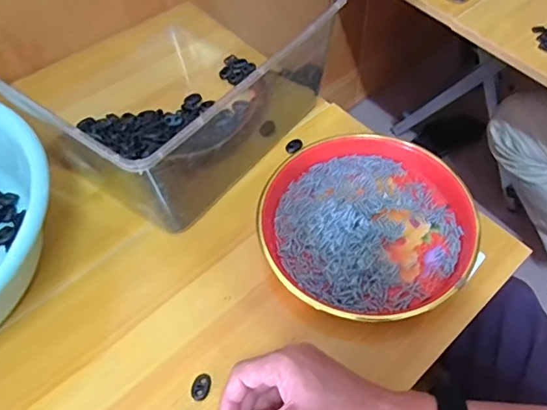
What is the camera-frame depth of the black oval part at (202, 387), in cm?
43.2
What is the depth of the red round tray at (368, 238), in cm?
51.5
